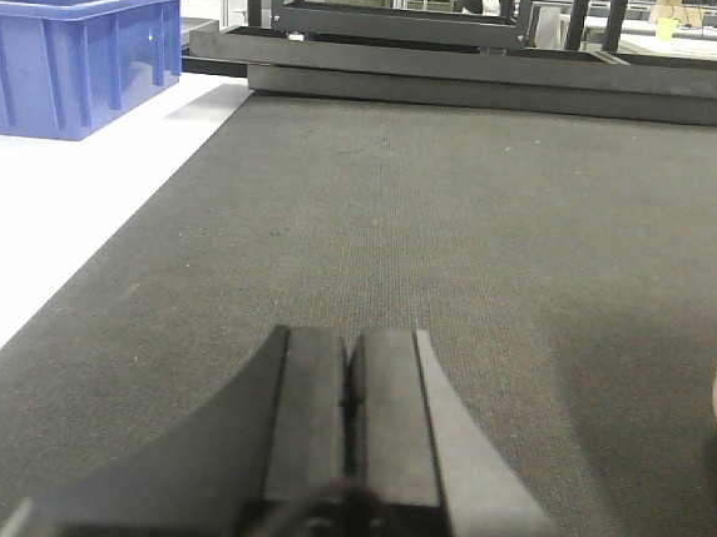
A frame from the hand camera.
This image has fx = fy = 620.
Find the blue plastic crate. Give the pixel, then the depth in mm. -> (62, 55), 705mm
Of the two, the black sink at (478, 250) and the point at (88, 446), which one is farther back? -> This image doesn't seem to have a black sink in it.
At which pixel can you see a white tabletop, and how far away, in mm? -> (38, 230), 488mm
